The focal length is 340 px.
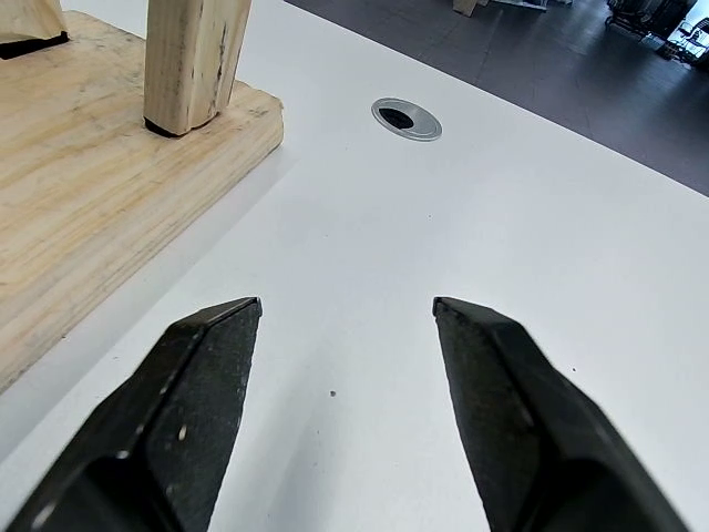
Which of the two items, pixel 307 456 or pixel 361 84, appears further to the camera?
pixel 361 84

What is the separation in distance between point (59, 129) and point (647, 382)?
0.966ft

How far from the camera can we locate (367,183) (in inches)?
8.31

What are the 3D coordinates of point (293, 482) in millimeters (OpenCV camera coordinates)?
(-18, 62, 107)

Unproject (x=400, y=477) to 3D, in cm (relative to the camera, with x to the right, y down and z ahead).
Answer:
(1.7, 6.5, 11.7)

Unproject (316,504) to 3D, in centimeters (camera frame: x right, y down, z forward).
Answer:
(-1.1, 6.8, 10.6)

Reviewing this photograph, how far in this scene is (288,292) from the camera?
0.150 meters

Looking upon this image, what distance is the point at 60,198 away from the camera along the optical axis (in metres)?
0.119

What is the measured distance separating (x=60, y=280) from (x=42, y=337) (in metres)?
0.020

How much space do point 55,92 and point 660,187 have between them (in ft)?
1.492

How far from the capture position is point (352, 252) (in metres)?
0.174

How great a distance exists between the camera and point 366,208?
0.197m

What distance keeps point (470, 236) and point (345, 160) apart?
3.69 inches

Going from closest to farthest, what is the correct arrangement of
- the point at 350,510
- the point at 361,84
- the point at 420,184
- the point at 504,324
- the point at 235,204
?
the point at 504,324 → the point at 350,510 → the point at 235,204 → the point at 420,184 → the point at 361,84

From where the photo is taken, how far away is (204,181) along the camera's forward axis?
6.22 inches

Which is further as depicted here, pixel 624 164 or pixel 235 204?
pixel 624 164

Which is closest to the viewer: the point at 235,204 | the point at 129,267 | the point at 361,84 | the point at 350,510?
the point at 350,510

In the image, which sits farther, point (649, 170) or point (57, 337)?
point (649, 170)

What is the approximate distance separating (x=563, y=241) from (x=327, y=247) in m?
0.163

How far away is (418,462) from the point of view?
0.121 meters

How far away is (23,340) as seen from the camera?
0.350ft

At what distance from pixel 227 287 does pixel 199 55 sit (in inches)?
3.67

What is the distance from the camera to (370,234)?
0.606 ft
